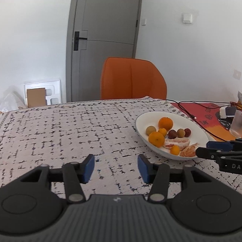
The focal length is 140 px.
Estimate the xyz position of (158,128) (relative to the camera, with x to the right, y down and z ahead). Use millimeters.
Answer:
(107, 21, 391)

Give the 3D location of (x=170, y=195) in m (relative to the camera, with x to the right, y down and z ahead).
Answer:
(0.090, 0.132, 0.211)

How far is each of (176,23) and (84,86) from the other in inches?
50.05

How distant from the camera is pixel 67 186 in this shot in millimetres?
66

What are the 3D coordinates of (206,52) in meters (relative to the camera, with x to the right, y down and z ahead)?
(0.643, -0.516, 0.796)

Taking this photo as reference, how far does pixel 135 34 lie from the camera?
1560mm

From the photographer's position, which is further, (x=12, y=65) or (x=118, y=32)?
(x=118, y=32)

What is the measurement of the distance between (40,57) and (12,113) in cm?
125.1

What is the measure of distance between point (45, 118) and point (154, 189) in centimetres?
39.9

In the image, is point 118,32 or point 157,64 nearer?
point 157,64

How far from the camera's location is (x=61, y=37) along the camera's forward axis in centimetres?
125.8

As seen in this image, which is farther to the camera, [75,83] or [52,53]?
[75,83]

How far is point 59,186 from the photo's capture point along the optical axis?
0.661 feet

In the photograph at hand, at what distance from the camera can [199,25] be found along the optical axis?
2.512ft

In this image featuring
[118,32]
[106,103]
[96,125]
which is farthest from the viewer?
[118,32]

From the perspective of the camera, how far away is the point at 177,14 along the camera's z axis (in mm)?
916

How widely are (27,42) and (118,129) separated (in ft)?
5.16

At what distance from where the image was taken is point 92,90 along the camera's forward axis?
1728 millimetres

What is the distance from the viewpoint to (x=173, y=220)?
43mm

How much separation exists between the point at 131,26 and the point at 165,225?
6.299 feet

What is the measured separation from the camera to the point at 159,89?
88.9 centimetres

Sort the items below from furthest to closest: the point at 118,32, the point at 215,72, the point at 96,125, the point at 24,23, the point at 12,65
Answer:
the point at 118,32
the point at 12,65
the point at 24,23
the point at 215,72
the point at 96,125

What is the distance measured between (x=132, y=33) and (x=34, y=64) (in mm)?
1257
